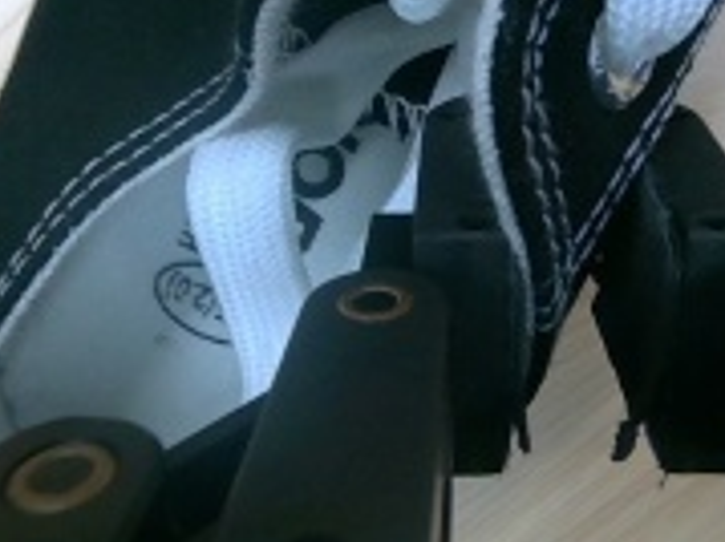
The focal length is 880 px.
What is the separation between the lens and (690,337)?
0.081 meters

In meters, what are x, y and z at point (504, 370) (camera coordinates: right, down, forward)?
(0.014, 0.010, 0.085)

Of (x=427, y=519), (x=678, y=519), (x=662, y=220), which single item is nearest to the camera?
(x=427, y=519)

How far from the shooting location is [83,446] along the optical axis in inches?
2.68

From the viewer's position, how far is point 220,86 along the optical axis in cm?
10.3

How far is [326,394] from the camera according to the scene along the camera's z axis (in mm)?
69

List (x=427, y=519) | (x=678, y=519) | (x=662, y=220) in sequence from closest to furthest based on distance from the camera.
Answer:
(x=427, y=519) < (x=662, y=220) < (x=678, y=519)

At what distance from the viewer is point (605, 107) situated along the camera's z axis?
0.085 m

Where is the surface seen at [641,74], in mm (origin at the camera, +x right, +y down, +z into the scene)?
(27, -19, 83)

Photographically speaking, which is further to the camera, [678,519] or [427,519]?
[678,519]

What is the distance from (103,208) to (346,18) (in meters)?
0.039

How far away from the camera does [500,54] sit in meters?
0.079

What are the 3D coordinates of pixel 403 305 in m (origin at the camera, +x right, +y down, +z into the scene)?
(0.004, 0.003, 0.079)

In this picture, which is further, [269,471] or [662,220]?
[662,220]

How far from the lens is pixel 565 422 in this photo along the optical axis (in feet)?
0.518

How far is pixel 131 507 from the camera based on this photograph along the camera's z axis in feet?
0.203

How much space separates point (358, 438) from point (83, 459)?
0.020 meters

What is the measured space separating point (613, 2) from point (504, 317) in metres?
0.031

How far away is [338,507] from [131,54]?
0.232 feet

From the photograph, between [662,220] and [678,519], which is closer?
[662,220]

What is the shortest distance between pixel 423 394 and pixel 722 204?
0.123 ft

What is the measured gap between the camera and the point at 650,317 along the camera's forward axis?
8.6cm

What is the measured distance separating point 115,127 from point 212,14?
0.018 m
